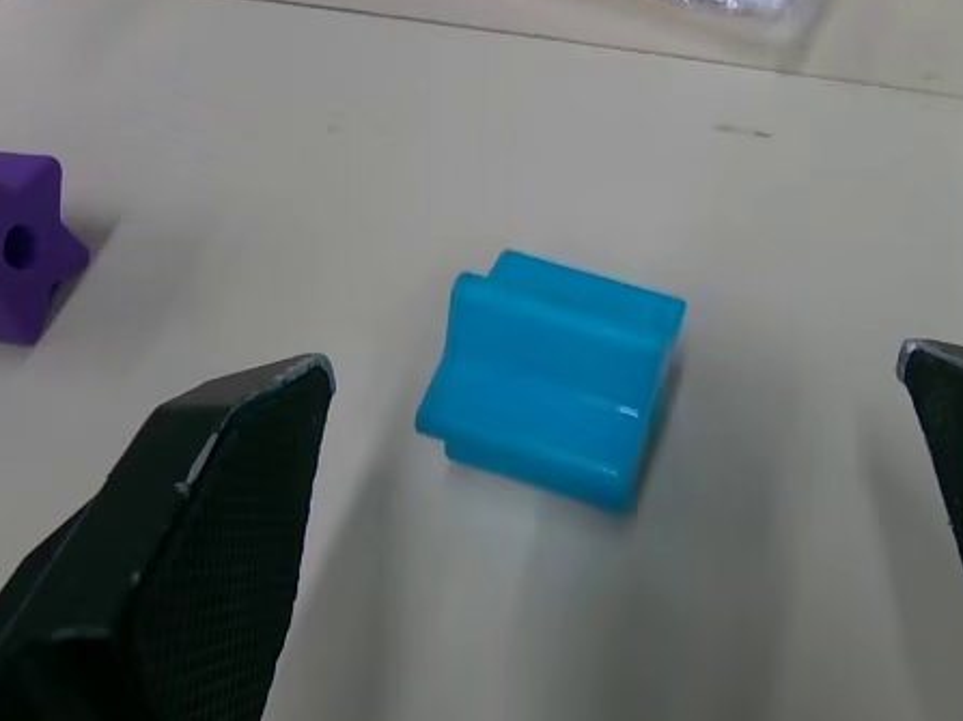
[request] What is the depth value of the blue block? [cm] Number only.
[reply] 11.9
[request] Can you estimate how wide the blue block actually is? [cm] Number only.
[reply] 3.1
